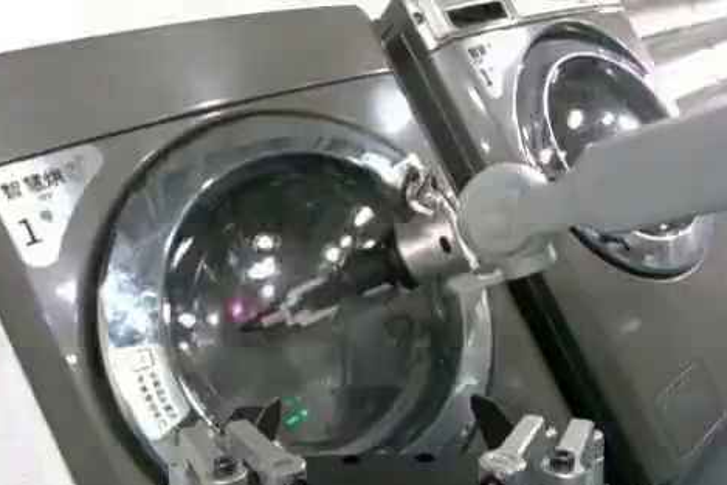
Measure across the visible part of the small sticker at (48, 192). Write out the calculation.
Physical span ≈ 10.3 cm
Edge pixels: (39, 156), (61, 240)
Apparent span = √((61 − 39)² + (240 − 156)²) = 87 px
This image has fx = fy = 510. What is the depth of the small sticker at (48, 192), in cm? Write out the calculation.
Distance from the camera = focal length × physical span / apparent span = 510 × 10.3 / 87 = 60.4 cm
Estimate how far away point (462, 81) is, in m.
0.94
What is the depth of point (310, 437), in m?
0.66
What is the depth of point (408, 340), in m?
0.73
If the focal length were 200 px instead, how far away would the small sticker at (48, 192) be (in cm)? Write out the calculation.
Distance from the camera = focal length × physical span / apparent span = 200 × 10.3 / 87 = 23.7 cm
